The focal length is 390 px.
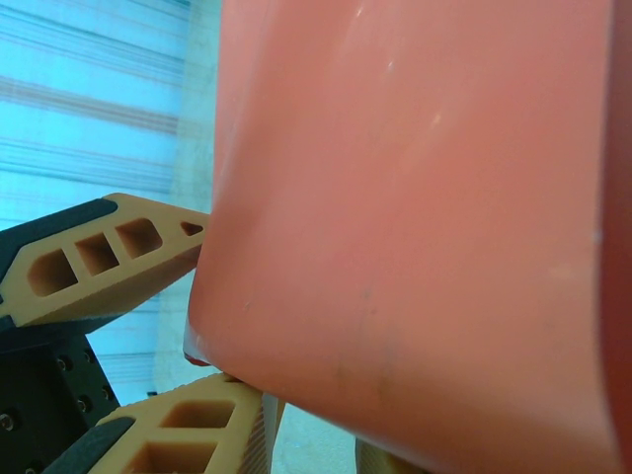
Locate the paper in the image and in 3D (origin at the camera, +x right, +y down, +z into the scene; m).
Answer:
[415, 197], at (0.014, -0.005, 0.053)

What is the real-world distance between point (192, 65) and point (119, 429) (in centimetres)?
62.2

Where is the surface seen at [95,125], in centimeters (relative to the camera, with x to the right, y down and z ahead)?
(-35.4, -17.6, 62.6)

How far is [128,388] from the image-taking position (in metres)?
0.672

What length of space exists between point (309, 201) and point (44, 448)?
0.110m

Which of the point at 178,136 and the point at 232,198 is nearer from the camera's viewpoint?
the point at 232,198

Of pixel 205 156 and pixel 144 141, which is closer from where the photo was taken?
pixel 205 156

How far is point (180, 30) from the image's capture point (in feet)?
2.220

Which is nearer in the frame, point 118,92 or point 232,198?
point 232,198

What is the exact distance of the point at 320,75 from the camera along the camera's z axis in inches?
2.83

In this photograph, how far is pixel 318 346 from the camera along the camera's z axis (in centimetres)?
6.3

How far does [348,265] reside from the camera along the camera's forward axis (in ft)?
0.200

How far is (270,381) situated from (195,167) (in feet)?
1.550

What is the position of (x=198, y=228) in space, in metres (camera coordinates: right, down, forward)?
(-0.035, -0.002, 0.117)

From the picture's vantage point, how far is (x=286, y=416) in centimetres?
23.4

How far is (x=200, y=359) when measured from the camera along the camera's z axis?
9.9 cm

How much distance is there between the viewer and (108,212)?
10.9 centimetres
